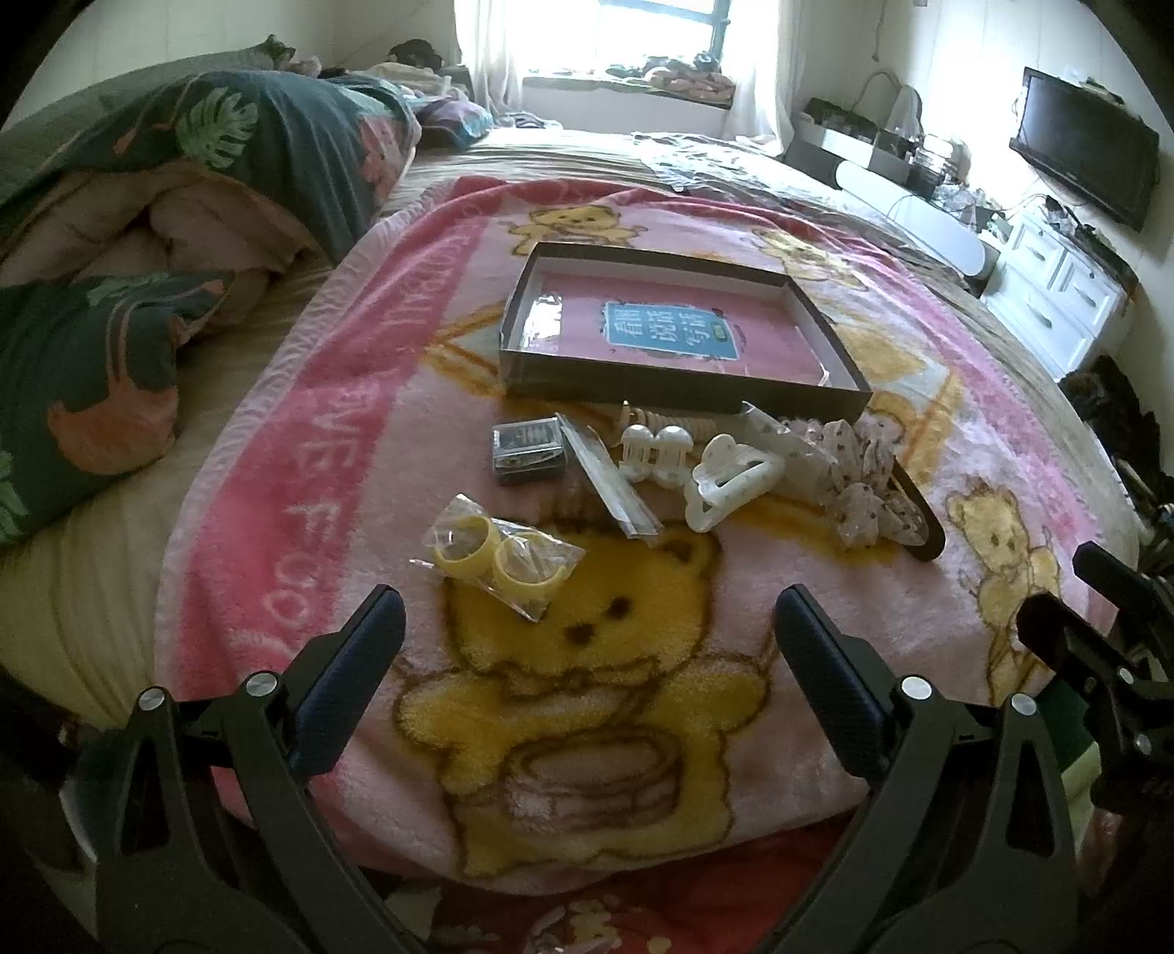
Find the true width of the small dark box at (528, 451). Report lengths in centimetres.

About 4 cm

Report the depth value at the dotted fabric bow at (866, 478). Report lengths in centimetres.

About 27 cm

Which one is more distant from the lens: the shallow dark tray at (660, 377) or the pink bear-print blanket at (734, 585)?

The shallow dark tray

